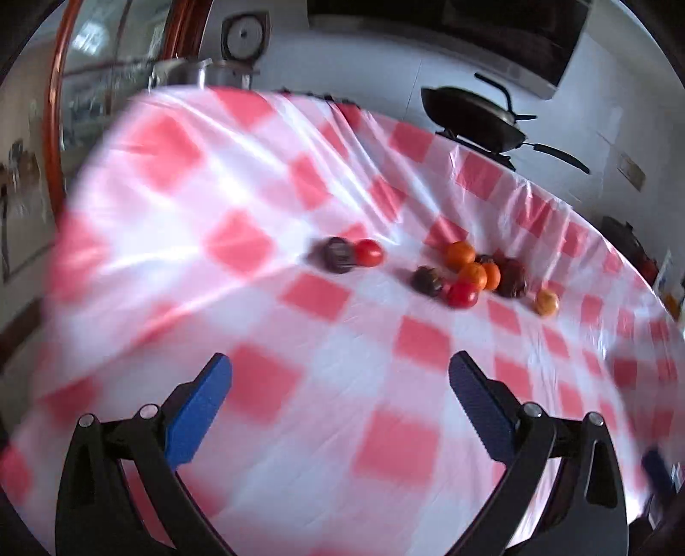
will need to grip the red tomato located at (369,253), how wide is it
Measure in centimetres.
roughly 3.6 centimetres

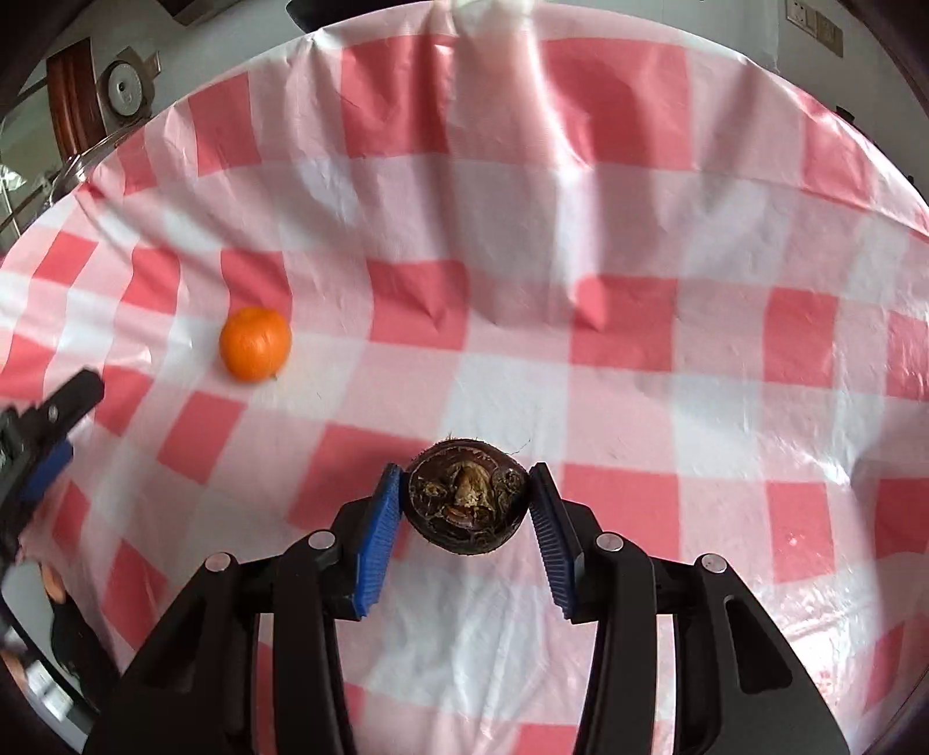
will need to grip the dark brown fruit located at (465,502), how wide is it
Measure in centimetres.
roughly 3.8 centimetres

